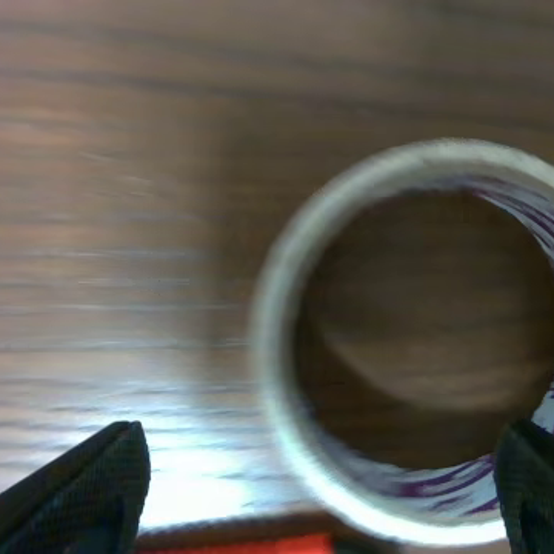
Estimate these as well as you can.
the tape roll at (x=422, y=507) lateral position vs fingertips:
Right 0.024 metres
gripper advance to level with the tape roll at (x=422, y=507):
0.012 metres
